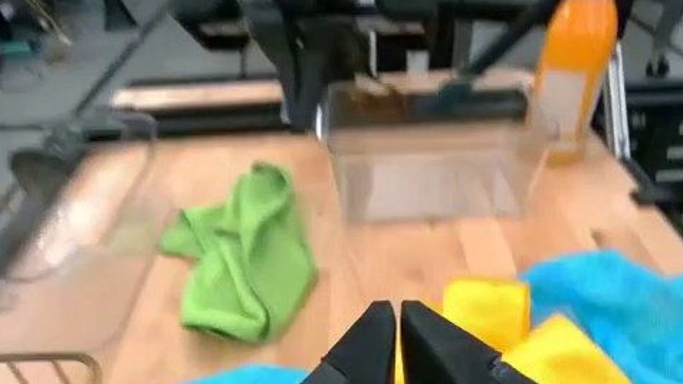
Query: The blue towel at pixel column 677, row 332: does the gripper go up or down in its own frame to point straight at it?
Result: down
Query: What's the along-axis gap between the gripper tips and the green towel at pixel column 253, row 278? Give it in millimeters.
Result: 299 millimeters
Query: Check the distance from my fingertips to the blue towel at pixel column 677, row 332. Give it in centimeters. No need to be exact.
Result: 36 centimeters
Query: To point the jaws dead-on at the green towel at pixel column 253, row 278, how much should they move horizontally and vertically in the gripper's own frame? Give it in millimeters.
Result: left: 105 millimeters / down: 116 millimeters
